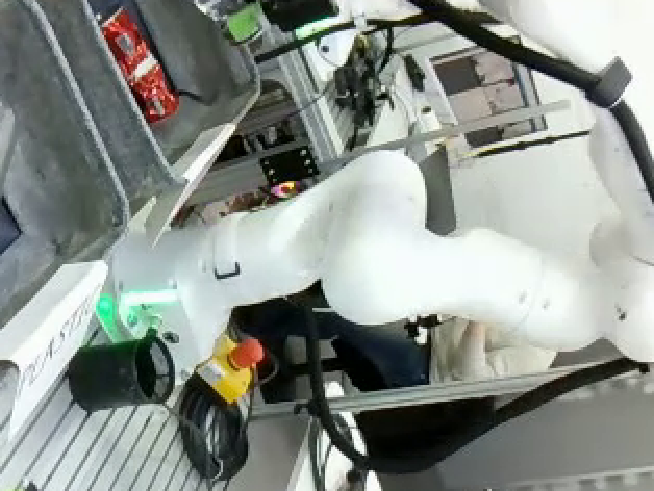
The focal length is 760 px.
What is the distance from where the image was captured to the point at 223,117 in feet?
2.782

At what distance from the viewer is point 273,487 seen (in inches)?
45.27

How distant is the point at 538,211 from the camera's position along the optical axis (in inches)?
128.82

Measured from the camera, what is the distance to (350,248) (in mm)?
835

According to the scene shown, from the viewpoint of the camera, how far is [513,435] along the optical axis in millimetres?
3085

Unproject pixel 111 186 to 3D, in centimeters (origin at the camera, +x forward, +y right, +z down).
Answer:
(60.4, -17.6, -5.1)

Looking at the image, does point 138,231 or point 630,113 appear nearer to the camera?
point 630,113

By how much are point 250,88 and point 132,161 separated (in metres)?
0.267

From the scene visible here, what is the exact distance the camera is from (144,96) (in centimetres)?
78.2

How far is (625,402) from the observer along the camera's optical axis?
302.1 centimetres

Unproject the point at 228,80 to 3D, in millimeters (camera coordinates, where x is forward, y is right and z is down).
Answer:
(904, -116, -203)

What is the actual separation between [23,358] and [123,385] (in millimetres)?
384

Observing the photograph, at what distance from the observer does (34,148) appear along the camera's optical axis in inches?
23.36

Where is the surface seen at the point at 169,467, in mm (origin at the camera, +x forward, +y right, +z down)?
(999, -214, 307)

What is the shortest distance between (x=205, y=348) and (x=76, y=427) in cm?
21.7

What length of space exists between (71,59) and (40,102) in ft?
0.231

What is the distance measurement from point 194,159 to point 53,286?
0.238m

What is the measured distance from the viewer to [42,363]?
1.655ft

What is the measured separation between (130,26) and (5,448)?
1.533ft
